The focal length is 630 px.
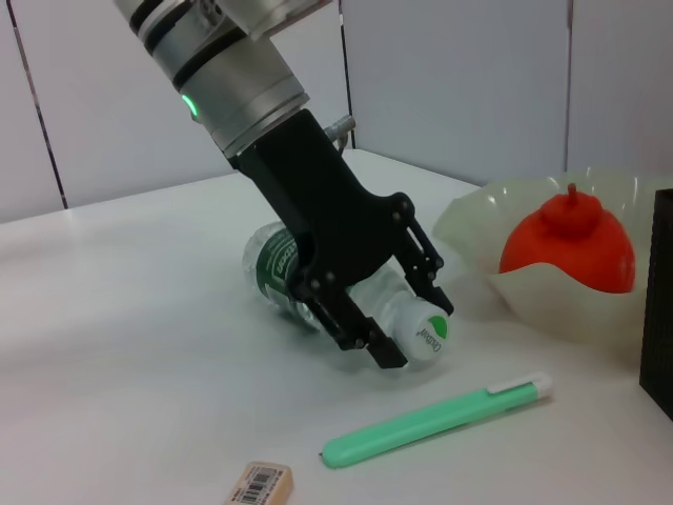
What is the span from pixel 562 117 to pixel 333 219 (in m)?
0.352

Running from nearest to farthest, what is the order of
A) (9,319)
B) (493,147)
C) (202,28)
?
1. (202,28)
2. (9,319)
3. (493,147)

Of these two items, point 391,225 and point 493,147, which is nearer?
point 391,225

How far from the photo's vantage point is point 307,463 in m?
0.318

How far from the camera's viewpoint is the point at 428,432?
322 mm

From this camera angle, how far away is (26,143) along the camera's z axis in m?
0.765

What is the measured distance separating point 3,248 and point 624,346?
598 millimetres

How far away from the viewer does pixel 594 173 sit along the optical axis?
0.517 metres

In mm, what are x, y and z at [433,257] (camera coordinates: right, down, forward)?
(53, 2, 374)

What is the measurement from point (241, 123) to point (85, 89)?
537 mm

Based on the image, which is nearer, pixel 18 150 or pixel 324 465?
pixel 324 465

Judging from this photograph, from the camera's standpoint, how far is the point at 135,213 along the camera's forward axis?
74.4 centimetres

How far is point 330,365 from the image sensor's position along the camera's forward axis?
1.310ft

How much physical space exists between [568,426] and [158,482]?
0.206m

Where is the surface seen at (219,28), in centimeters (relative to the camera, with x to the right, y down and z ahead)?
(-6.0, -10.9, 31.0)

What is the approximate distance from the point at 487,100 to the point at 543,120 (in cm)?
8.0

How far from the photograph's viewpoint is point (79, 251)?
0.638 metres

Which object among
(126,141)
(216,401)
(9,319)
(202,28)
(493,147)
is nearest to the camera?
(202,28)

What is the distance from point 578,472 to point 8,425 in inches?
12.29

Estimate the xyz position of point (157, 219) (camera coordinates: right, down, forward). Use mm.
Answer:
(-208, -39, 714)

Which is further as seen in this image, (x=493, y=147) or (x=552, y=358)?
(x=493, y=147)

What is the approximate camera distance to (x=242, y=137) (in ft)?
1.059

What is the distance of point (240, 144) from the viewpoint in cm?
32.5
